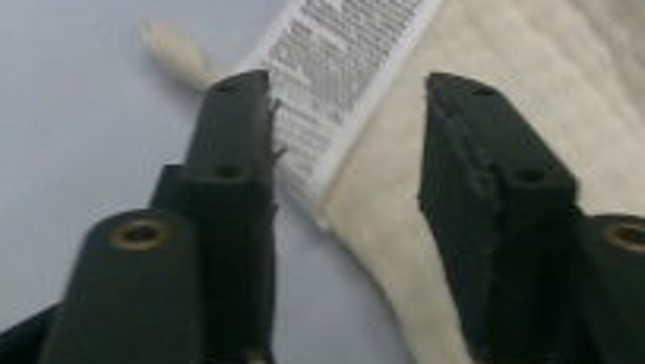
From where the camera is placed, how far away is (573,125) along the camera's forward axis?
0.154 m

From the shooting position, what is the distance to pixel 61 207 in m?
0.147

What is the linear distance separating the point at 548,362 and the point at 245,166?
4.3 centimetres

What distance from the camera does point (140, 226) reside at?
0.077 m

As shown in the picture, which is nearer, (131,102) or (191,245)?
(191,245)

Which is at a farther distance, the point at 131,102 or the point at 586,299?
the point at 131,102

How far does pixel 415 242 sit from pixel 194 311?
8.5cm

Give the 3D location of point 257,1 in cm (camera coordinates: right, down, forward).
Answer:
(-1.6, -4.5, 16.9)

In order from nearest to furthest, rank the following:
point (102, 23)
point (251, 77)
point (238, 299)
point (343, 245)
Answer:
point (238, 299) → point (251, 77) → point (343, 245) → point (102, 23)

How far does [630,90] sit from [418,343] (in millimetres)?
77

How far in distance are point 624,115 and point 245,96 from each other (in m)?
0.095

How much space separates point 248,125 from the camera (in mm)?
95

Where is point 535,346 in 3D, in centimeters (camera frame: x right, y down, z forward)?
(2.5, 1.9, 8.3)

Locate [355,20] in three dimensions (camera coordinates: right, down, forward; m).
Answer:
(0.008, -0.039, 0.166)

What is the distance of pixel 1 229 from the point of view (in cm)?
14.5

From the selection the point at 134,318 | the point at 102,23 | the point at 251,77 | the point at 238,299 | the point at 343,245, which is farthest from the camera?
the point at 102,23

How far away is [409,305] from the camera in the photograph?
13.8 cm

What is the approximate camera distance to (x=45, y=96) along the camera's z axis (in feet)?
0.518

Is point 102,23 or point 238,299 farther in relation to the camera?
point 102,23

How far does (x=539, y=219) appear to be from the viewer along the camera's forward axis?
0.079 m

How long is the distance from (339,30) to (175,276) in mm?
109

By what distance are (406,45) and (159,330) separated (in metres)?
0.117

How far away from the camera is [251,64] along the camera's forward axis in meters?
0.162
